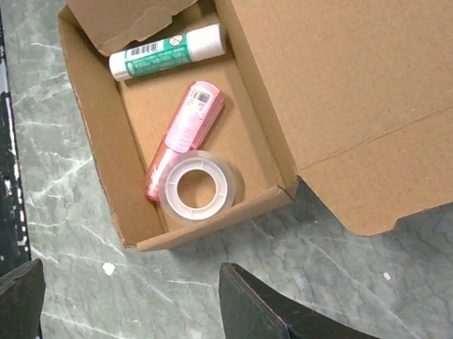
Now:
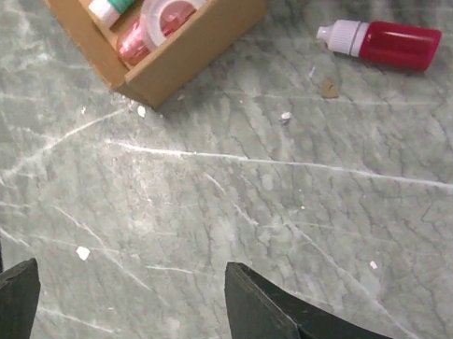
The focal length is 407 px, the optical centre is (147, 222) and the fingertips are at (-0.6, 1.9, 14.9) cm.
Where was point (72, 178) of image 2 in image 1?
[97, 199]
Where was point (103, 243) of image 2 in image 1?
[127, 259]
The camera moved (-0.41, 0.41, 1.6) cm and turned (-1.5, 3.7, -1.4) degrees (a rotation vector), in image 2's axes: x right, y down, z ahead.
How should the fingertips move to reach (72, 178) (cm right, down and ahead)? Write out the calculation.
Match in image 1: (97, 199)
Lens distortion: small
Without the rotation = (97, 199) rotated by (1.5, -3.7, 1.4) degrees = (71, 186)
Shift in y = 186 - 178 = 8 px, too small to triangulate
Depth: about 29.6 cm
Right of the camera = (x - centre x) * depth / focal length = (72 - 147) * 29.6 / 407 = -5.5 cm
Down from the camera = (y - centre y) * depth / focal length = (178 - 222) * 29.6 / 407 = -3.2 cm
Offset = (right, down, depth) - fingertips = (-5.5, -3.2, 29.6) - (-0.6, 1.9, 14.9) = (-4.9, -5.1, 14.7) cm
Between the fingers? no
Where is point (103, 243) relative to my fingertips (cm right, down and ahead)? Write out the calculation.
Match in image 1: (127, 259)
Lens distortion: small
Without the rotation = (127, 259) rotated by (1.5, -3.7, 1.4) degrees = (100, 248)
Shift in y = 248 - 243 = 5 px, too small to triangulate
Depth: about 28.3 cm
Right of the camera = (x - centre x) * depth / focal length = (103 - 147) * 28.3 / 407 = -3.1 cm
Down from the camera = (y - centre y) * depth / focal length = (243 - 222) * 28.3 / 407 = 1.5 cm
Offset = (right, down, depth) - fingertips = (-3.1, 1.5, 28.3) - (-0.6, 1.9, 14.9) = (-2.5, -0.4, 13.4) cm
Between the fingers? no
